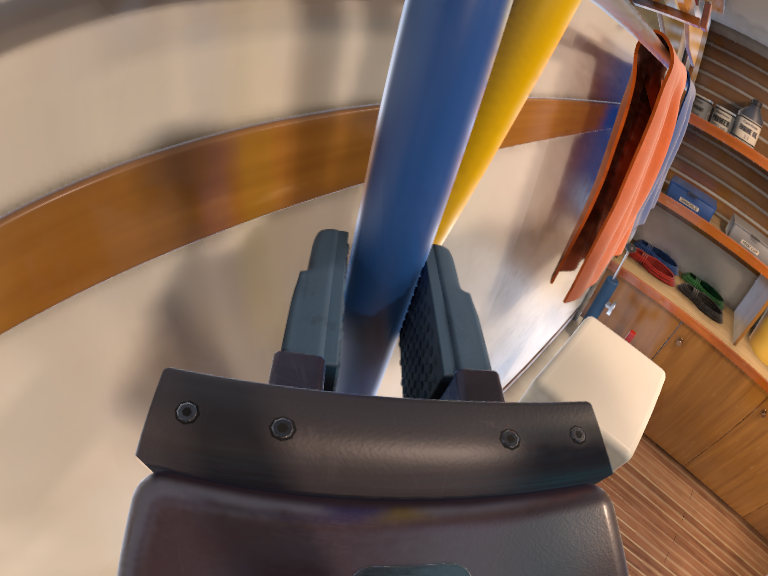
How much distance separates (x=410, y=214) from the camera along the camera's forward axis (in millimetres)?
93

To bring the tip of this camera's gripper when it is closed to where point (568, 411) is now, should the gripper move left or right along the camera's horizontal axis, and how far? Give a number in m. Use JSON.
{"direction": "right", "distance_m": 0.044}

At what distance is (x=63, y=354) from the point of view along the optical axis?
13.9 cm

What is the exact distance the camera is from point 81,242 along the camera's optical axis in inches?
4.64

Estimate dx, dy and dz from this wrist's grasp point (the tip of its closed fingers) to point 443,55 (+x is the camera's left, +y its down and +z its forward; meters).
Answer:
(-0.015, -0.045, -0.066)

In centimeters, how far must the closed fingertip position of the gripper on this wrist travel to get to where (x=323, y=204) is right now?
10.3

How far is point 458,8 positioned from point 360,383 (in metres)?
0.133

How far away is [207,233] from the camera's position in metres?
0.164

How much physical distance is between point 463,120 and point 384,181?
0.082 feet

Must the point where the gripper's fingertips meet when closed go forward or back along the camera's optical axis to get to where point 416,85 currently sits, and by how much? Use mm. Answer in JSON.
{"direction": "back", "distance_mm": 60}

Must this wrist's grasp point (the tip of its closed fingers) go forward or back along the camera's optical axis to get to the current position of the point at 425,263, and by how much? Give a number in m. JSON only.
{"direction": "back", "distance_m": 0.018}

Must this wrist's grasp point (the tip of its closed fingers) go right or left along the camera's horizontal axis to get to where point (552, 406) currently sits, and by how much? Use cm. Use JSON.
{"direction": "right", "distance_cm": 4.0}

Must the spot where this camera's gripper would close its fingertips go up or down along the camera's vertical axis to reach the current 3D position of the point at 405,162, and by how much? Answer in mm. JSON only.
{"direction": "up", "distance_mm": 26}

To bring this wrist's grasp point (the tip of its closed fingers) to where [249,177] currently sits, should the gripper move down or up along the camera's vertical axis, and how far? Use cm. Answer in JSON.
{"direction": "up", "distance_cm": 5.0}

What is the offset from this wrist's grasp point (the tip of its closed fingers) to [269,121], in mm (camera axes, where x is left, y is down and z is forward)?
(52, -76, 25)

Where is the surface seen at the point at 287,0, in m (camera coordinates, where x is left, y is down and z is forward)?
(0.044, -0.130, 0.125)

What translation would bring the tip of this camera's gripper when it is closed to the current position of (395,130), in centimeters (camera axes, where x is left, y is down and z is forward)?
(-0.6, -3.3, -5.1)

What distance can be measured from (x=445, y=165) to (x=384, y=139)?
0.016 meters

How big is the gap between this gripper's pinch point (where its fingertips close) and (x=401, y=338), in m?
0.023

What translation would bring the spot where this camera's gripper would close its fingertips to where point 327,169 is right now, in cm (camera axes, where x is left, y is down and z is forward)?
(2.8, -6.2, 6.2)
